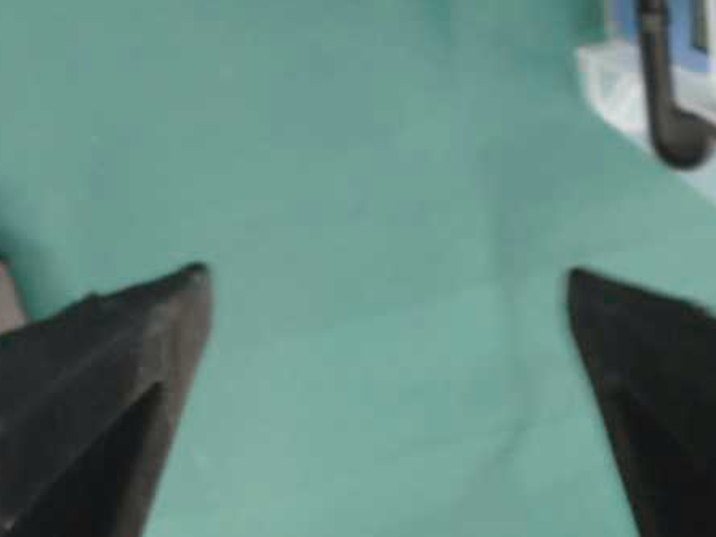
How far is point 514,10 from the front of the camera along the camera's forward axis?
1.280 ft

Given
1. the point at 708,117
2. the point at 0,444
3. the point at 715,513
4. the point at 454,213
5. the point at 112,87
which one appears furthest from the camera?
the point at 454,213

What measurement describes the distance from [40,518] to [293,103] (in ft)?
0.909

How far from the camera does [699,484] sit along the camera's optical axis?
5.16 inches

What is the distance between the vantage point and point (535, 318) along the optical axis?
44.5 centimetres

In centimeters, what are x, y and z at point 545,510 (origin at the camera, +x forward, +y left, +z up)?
(48.7, -8.9, -11.5)

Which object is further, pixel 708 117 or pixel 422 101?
pixel 422 101

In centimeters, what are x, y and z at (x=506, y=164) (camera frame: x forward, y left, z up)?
(41.4, -6.1, 4.3)

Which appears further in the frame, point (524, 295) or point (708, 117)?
point (524, 295)

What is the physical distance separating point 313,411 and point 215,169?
0.383 ft

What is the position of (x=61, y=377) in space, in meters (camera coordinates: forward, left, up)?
(0.110, 0.032, -0.012)

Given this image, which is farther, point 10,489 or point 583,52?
point 583,52

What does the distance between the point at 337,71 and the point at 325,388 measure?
0.450 ft

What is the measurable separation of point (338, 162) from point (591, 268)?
123 mm

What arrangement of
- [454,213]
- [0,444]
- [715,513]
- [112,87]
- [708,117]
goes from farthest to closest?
[454,213] > [112,87] > [708,117] > [715,513] > [0,444]

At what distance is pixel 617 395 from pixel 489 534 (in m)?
0.361

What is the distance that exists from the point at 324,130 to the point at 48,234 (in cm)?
11.3

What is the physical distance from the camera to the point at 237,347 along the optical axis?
0.425 metres

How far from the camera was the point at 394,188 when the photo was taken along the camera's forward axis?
40.9 cm

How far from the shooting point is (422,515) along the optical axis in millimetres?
475

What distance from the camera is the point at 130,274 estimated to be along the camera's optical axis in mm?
404

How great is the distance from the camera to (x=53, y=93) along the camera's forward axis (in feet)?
1.220

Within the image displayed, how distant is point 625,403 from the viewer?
0.141 meters
